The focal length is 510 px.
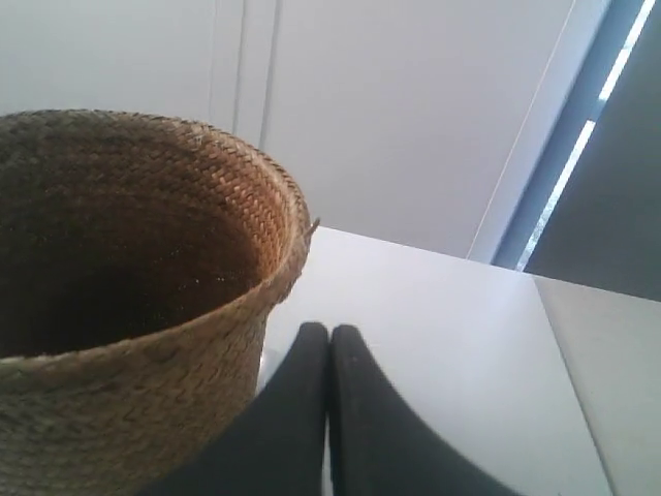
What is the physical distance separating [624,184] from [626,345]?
25.1 cm

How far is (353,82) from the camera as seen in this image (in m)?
0.748

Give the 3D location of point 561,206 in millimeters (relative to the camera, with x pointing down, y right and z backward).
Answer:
(-31, 362, -800)

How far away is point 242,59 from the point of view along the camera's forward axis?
760mm

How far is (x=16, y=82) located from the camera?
0.833 metres

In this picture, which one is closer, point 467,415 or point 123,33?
point 467,415

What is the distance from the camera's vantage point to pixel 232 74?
776 mm

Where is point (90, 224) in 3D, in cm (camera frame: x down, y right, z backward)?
(-0.1, -19.6, -42.1)

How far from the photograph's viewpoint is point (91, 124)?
39.3 centimetres

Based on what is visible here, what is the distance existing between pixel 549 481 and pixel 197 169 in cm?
41.7

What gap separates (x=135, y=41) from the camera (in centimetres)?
77.2

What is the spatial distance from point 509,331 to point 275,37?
511 millimetres

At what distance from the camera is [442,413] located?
0.511m

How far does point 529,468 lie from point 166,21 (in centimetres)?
72.4

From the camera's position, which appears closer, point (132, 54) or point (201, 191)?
point (201, 191)

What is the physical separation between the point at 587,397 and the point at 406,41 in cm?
49.7

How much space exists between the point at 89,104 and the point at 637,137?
83.9 cm

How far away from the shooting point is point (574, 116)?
745mm

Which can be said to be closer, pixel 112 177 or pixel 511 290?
pixel 112 177

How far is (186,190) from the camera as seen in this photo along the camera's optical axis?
424 millimetres

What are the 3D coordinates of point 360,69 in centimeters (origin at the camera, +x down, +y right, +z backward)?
(-22.5, 4.6, -73.7)
